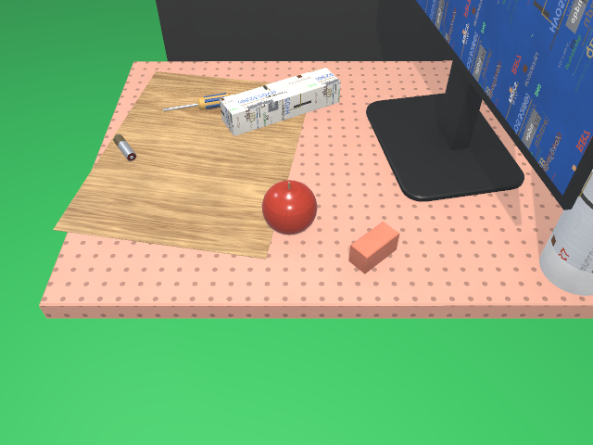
Is the battery at (x=124, y=147) more remote from the camera than the monitor at (x=518, y=84)?
Yes.
The spot at (x=29, y=376) and the block at (x=373, y=247): which is further from the camera?
The spot at (x=29, y=376).
Which is closest to the camera between the screwdriver at (x=204, y=102) and the spot at (x=485, y=252)?
The spot at (x=485, y=252).
What's the distance between the screwdriver at (x=204, y=102) and the block at (x=373, y=247)? Roughly is fine.
~15 inches.
Does the camera see the spot at (x=258, y=75) at a greater distance than the spot at (x=474, y=149)?
Yes.
